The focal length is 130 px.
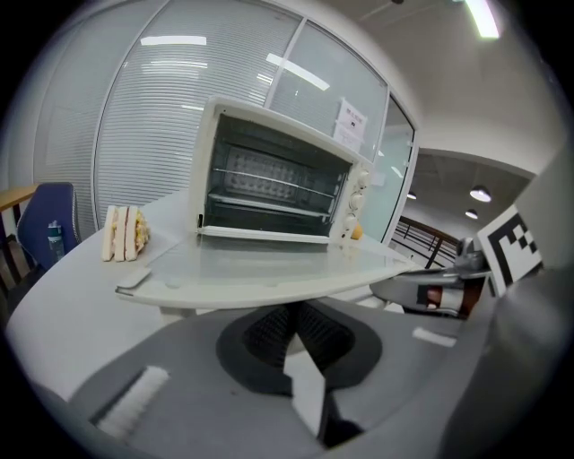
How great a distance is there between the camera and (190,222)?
0.713ft

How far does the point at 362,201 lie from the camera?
0.337 meters

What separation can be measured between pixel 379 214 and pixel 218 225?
1955 millimetres

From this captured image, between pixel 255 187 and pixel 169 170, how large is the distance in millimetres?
713

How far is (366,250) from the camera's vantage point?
43.0 cm

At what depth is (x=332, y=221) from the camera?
359mm

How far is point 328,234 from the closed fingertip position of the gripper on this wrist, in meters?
0.281

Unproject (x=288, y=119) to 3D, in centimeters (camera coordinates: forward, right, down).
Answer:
(20.8, 0.0, -19.7)

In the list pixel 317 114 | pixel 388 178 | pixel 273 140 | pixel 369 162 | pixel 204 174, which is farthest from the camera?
pixel 388 178

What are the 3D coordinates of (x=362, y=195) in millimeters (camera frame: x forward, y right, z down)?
(334, 202, -84)

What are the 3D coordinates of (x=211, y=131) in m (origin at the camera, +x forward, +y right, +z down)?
(0.178, -0.128, -0.159)

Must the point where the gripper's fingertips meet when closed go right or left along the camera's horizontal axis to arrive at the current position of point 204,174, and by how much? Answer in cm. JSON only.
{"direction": "left", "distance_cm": 15.1}

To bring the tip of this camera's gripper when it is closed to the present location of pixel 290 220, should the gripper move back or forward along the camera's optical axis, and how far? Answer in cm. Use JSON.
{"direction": "forward", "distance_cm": 22.3}

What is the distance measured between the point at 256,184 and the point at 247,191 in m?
0.024

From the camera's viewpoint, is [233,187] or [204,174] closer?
[204,174]

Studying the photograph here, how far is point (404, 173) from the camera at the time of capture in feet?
5.081

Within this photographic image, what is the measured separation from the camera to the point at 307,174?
0.304 metres

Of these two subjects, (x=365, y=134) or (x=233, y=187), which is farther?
(x=365, y=134)

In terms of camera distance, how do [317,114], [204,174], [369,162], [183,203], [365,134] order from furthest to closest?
[365,134] > [317,114] > [183,203] > [369,162] > [204,174]

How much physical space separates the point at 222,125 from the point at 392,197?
84.46 inches

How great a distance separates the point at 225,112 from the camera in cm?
17.5

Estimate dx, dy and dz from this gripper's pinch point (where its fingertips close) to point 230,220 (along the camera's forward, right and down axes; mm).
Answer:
(171, -133, -66)

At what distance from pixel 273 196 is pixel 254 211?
0.053 m

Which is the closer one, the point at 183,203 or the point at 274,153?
the point at 274,153

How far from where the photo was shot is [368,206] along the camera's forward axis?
1459 mm

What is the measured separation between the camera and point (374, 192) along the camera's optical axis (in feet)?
4.656

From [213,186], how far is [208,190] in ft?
0.064
